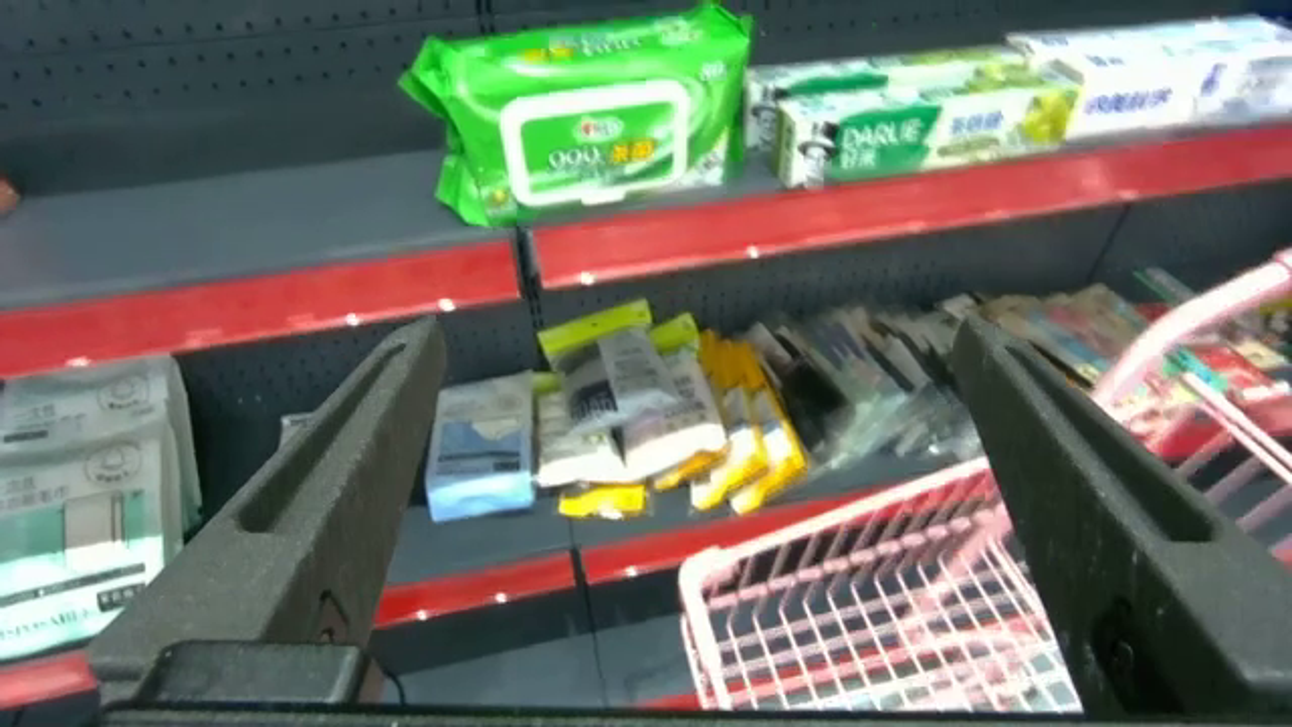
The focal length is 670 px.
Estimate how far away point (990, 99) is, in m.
0.49
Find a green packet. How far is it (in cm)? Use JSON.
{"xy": [858, 134], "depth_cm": 47.0}
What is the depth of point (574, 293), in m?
0.89
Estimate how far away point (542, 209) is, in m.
0.45
